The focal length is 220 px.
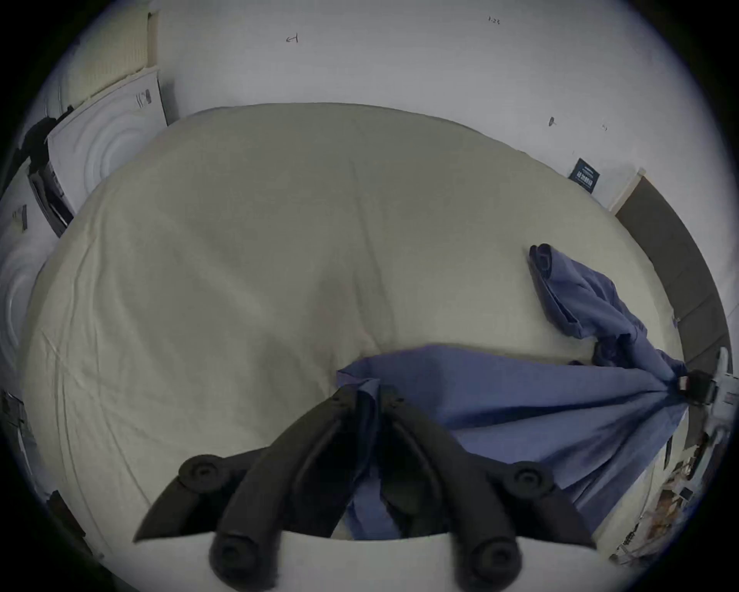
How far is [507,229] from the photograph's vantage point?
23.4 cm

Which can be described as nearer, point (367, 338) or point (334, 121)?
point (367, 338)

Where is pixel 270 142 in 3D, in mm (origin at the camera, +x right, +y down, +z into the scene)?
(-176, -272, 296)

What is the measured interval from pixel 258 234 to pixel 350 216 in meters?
0.089

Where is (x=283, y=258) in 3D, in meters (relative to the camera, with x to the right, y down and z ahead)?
(-0.070, -0.031, 0.167)

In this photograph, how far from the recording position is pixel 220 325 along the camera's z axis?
0.434ft

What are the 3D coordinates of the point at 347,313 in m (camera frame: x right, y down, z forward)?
(-0.015, 0.011, 0.150)

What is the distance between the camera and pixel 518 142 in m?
0.588

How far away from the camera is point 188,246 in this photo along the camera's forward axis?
0.537 ft

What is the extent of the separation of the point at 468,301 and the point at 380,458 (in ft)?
0.438

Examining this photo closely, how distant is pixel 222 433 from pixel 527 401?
21.6cm

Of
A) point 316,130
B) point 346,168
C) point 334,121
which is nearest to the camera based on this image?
point 346,168

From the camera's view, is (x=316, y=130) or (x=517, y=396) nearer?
(x=517, y=396)

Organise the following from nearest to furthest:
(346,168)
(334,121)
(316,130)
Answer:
(346,168) → (316,130) → (334,121)

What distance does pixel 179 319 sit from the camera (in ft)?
0.422

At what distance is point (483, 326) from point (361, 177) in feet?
0.716

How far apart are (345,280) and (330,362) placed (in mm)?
62

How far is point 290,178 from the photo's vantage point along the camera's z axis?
0.753ft

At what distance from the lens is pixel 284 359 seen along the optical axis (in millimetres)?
128

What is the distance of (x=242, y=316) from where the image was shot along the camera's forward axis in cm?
13.8

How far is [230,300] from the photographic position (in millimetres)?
143

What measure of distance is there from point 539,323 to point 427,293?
0.120 m
